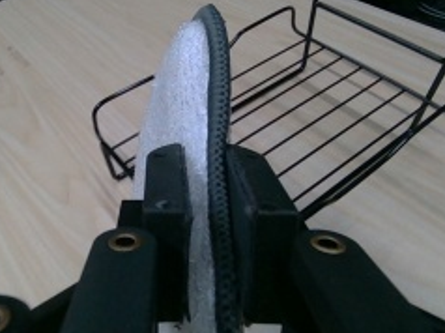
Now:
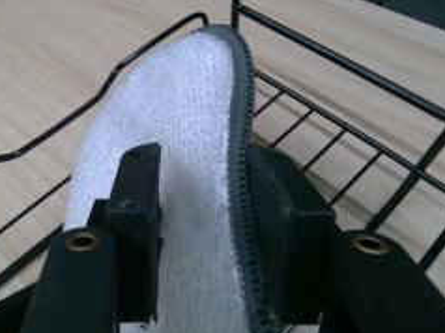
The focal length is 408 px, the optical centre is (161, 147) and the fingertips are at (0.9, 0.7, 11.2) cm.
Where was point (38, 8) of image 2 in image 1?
[162, 10]
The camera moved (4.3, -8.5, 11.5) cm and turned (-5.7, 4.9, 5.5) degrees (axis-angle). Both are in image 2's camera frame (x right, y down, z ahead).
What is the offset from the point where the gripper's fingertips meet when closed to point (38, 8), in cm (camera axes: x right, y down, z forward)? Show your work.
In image 1: (162, 10)
Lens distortion: small
Without the rotation = (162, 10) rotated by (5.7, -4.9, -5.5) degrees = (111, -35)
Parallax in x = 111 - 38 = 73 px
Pixels from centre = 111 - 161 = -50 px
Depth = (focal length * move right - pixels from centre * move ahead) / parallax = (408 * 4.3 - (-50) * 11.5) / 73 = (1754.4 - (-575)) / 73 = 2329.4 / 73 = 31.9 cm
Right of the camera = (x - centre x) * depth / focal length = (38 - 161) * 31.9 / 408 = -9.6 cm
Down from the camera = (y - centre y) * depth / focal length = (8 - 147) * 31.9 / 408 = -10.9 cm
Offset = (right, down, depth) - fingertips = (-9.6, -10.9, 31.9) - (0.9, 0.7, 11.2) = (-10.5, -11.6, 20.7) cm
If I closed now, would that point be between the fingertips? no
